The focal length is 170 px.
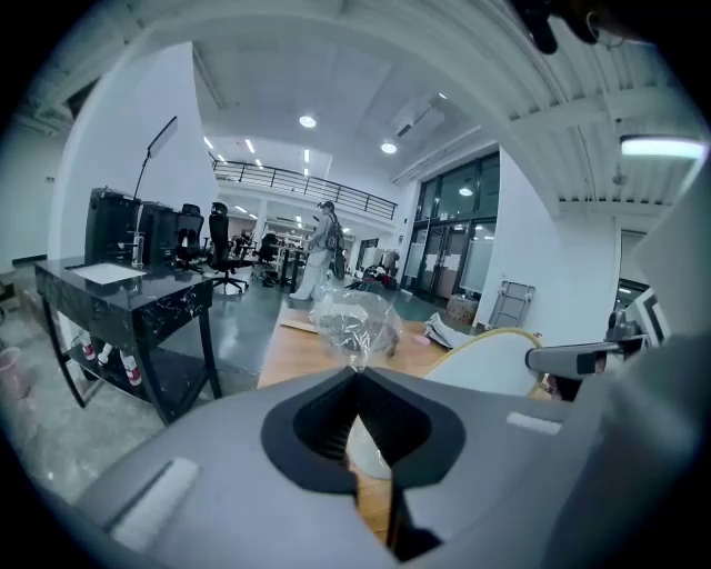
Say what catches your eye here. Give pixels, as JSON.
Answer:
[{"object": "bag", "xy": [353, 319]}, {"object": "slipper", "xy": [494, 361]}]

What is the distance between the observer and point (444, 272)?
4293 mm

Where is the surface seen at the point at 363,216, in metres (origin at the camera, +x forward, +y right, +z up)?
(6.294, 0.441, 2.637)

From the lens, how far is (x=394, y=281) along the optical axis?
5860mm

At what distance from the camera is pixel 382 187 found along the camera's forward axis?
634.7cm

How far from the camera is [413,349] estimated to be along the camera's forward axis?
0.655 meters

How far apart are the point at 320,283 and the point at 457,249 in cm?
371.9

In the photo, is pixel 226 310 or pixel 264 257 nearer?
pixel 226 310

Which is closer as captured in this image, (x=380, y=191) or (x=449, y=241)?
(x=449, y=241)

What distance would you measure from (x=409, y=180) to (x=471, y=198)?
298.1 centimetres

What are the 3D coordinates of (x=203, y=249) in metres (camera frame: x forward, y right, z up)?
(2.187, -2.448, 0.553)

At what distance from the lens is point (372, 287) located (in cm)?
367.2

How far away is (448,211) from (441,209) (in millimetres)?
350

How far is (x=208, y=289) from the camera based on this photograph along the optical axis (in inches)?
25.09

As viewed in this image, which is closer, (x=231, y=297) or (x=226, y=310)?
(x=226, y=310)

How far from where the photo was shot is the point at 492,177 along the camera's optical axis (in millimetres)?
3073

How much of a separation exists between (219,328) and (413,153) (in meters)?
7.000

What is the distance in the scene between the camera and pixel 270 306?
1.959 m
